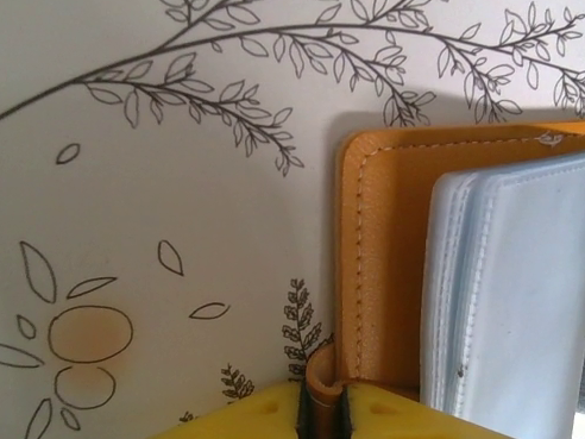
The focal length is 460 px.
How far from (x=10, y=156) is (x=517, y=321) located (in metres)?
0.092

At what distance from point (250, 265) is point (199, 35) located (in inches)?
1.51

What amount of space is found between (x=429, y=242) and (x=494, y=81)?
0.036 metres

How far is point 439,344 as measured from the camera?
81 millimetres

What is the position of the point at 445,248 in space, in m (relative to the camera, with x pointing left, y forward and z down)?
(-0.026, 0.076, 0.005)

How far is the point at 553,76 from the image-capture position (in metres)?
0.092

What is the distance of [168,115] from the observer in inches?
2.84

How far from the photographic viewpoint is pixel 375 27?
7.8 cm

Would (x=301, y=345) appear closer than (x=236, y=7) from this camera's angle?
No

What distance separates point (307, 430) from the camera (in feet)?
0.285

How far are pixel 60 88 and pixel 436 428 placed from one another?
0.244 feet

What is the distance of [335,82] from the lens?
7.9 cm

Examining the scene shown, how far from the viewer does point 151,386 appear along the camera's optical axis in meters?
0.084

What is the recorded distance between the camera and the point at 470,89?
87 mm

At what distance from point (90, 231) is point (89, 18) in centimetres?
3.1

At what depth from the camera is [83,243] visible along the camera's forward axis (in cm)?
7.3

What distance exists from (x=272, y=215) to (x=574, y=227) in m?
0.063

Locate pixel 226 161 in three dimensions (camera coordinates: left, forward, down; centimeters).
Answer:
(1.1, 7.7, -0.9)

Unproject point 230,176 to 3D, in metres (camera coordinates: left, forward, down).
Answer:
(0.010, 0.078, -0.007)

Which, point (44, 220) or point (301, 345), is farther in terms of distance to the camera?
point (301, 345)
